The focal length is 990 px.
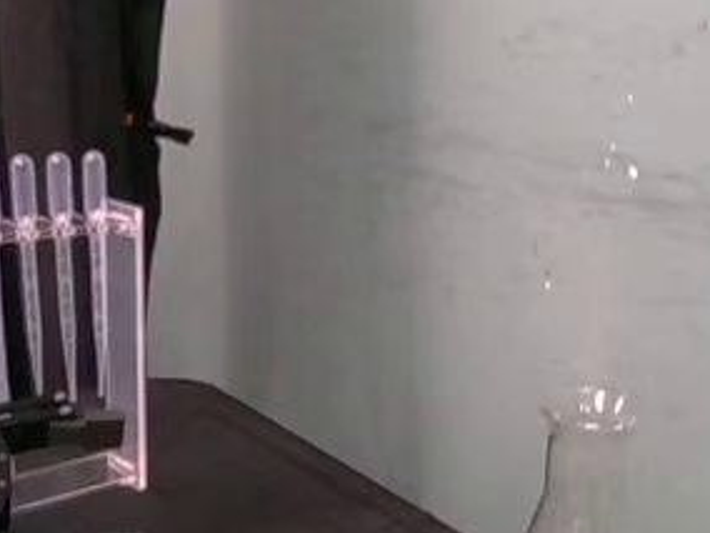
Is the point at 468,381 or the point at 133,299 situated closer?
the point at 133,299

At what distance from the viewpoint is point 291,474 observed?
0.717 meters

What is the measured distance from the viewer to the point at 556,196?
0.915 m

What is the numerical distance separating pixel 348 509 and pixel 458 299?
1.366 feet

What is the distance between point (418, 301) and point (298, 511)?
0.473m

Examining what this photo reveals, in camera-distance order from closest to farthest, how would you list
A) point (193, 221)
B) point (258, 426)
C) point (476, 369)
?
point (258, 426) → point (476, 369) → point (193, 221)

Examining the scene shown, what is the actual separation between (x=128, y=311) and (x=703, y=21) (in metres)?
0.486

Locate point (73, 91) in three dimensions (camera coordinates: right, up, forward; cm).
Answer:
(-28.0, 17.4, 97.2)

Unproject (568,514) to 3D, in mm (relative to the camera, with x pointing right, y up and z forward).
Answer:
(90, -105, 419)

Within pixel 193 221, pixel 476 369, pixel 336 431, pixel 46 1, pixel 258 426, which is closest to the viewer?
pixel 258 426

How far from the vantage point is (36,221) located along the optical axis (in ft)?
2.012

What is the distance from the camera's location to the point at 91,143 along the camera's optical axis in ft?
3.291

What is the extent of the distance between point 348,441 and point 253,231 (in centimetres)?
33.7

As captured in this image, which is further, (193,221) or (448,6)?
(193,221)

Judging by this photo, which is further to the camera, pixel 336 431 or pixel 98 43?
pixel 336 431

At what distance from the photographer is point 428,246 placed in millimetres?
1077

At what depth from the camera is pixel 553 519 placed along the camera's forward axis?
16.72 inches

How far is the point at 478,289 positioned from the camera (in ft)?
3.341

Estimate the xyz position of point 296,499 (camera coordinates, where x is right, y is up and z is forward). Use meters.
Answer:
(-0.041, -0.161, 0.675)

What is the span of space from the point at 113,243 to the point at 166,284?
1029mm

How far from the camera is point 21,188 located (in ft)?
2.000

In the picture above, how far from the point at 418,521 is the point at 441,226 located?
1.517 feet

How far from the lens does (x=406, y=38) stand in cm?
106.7
